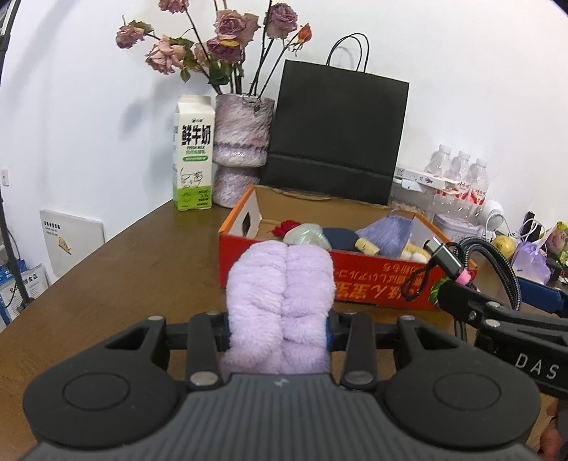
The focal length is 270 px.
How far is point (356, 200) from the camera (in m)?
0.529
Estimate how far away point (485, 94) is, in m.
0.478
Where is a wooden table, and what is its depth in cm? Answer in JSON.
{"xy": [124, 276], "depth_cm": 29.3}
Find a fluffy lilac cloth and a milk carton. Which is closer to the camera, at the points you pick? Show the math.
Fluffy lilac cloth: pixel (280, 294), depth ≈ 11.6 cm
Milk carton: pixel (193, 152), depth ≈ 48.4 cm
Depths: 11.6 < 48.4
Closer: fluffy lilac cloth
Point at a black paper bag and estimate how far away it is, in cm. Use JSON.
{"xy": [337, 131], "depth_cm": 48.4}
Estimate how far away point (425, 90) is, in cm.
51.3
